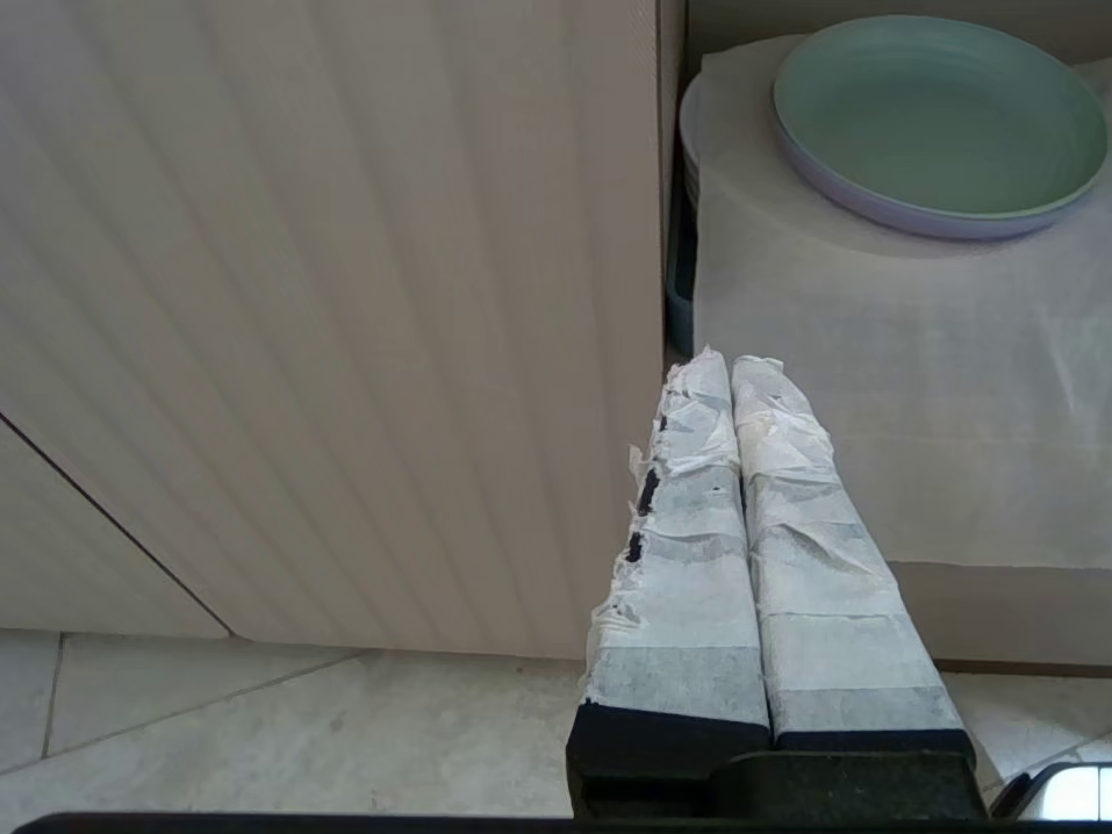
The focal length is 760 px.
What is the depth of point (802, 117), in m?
0.447
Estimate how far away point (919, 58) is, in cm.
48.7
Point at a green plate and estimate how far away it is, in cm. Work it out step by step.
Location: (941, 115)
Edge pixels: (772, 86), (1099, 168)
Size in pixels = √((1099 - 772)² + (168 - 86)²) = 337 px
True size ≈ 18.8 cm
Depth = focal length × true size / size in pixels = 760 × 18.8 / 337 = 42.4 cm
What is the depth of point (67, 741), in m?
0.705
